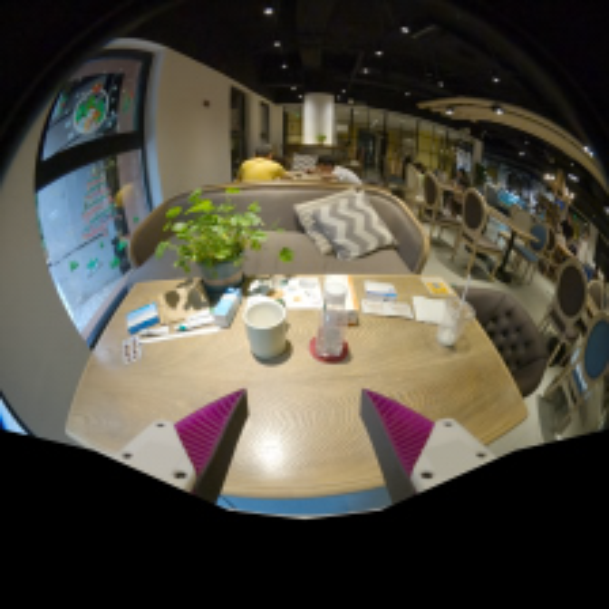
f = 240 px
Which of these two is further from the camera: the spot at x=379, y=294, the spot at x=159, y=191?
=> spot at x=159, y=191
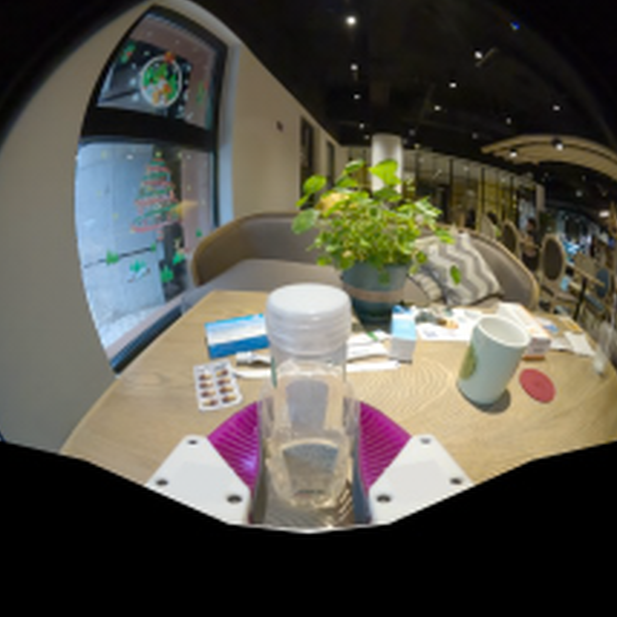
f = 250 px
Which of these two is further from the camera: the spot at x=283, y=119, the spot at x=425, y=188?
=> spot at x=425, y=188
